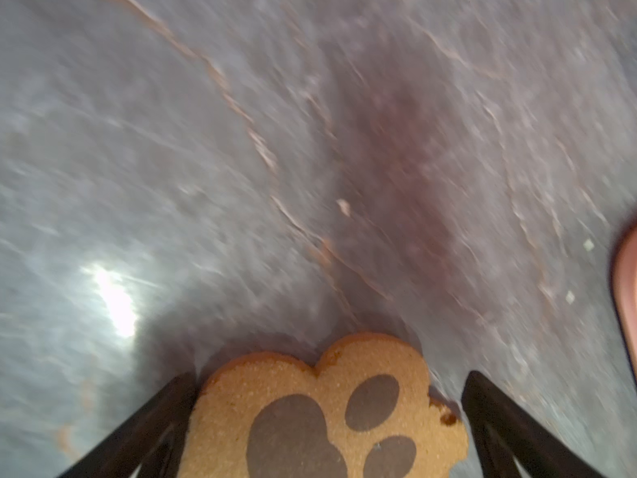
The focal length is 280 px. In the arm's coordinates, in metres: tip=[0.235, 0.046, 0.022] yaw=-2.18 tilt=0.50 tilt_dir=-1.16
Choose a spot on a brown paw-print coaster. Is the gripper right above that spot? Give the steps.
Brown paw-print coaster: at (321, 412)
Where the gripper would land: (317, 373)
Offset right in the image ≈ 0.001 m
Offset up in the image ≈ -0.014 m
Image right, in the arm's axes = (cos(yaw), sin(yaw)) = (cos(-2.18), sin(-2.18)) = (-0.572, -0.820)
Image up, in the arm's axes = (-sin(yaw), cos(yaw)) = (0.820, -0.572)
Move = offset right × image right + offset up × image up = 0.001 × (-0.572, -0.820) + (-0.014) × (0.820, -0.572) = (-0.012, 0.007) m
New position = tip + move = (0.235, 0.046) + (-0.012, 0.007) = (0.223, 0.053) m
Length of the move = √((-0.012)² + 0.007²) = 0.014 m
Lined up (within 0.02 m)? 0.014 < 0.02, so yes
